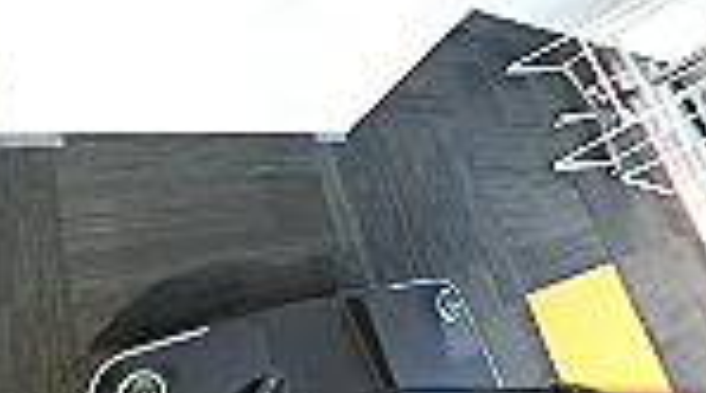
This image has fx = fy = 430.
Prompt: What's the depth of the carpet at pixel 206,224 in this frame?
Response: roughly 886 millimeters

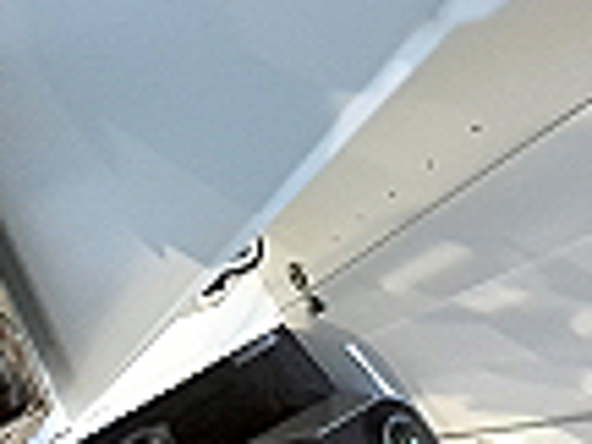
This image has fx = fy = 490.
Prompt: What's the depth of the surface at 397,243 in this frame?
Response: roughly 653 millimeters

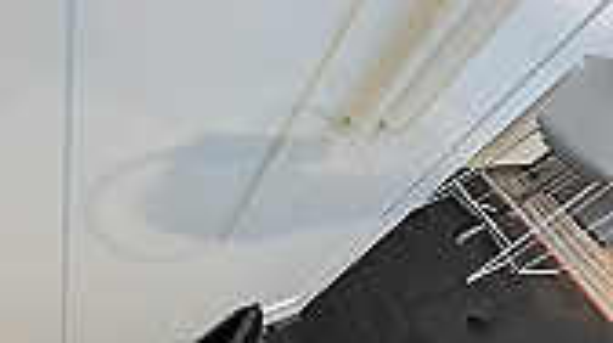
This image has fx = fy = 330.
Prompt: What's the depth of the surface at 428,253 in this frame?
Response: roughly 1721 millimeters

